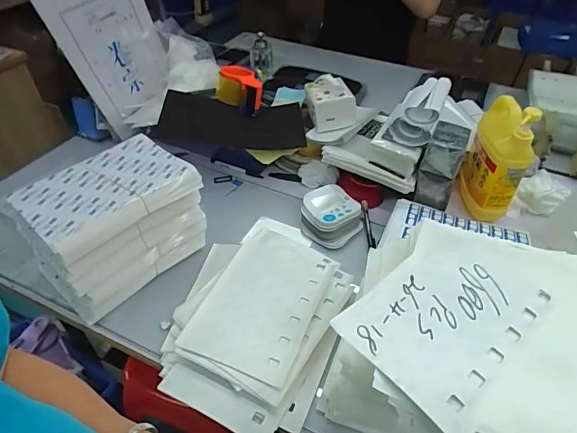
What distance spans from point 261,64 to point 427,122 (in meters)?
0.657

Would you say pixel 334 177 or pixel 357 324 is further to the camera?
pixel 334 177

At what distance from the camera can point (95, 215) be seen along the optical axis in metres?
0.568

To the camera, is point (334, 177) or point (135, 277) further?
point (334, 177)

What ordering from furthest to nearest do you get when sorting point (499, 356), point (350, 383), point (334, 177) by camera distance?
point (334, 177)
point (350, 383)
point (499, 356)

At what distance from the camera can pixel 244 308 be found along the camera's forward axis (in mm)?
623

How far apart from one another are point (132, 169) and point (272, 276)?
27.2cm

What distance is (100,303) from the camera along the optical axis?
62.7 centimetres

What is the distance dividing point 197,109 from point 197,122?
0.037 m

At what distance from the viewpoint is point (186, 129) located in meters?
0.873

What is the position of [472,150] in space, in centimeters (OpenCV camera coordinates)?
(36.9, -13.2, 80.7)

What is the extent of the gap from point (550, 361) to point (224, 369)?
0.391 metres

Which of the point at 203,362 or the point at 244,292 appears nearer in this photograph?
the point at 203,362

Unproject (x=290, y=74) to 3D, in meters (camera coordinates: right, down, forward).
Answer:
(0.008, -0.393, 1.133)

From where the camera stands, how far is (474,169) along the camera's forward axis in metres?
0.792

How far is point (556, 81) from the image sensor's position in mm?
1062

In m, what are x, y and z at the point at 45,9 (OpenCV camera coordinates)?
(-0.466, -0.398, 0.809)

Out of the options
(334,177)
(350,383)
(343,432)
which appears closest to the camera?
(350,383)

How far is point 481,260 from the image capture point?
501 millimetres

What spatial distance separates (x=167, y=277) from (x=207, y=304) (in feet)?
0.368

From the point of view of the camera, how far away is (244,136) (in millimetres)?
850

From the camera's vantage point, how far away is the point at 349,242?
75.1 cm

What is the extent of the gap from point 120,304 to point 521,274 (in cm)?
57.5
